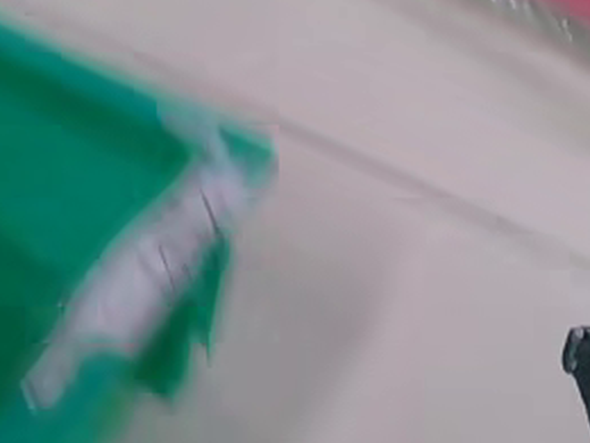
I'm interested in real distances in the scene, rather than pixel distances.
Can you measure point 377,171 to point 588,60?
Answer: Close to 11 centimeters.
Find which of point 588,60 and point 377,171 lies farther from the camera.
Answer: Farther: point 588,60
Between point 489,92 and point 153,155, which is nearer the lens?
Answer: It's point 153,155.
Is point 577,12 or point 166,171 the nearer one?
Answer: It looks like point 166,171 is nearer.
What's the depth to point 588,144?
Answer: It's roughly 35 centimeters from the lens.
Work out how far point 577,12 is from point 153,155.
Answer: Close to 24 centimeters.
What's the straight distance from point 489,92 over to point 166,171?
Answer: approx 17 centimeters
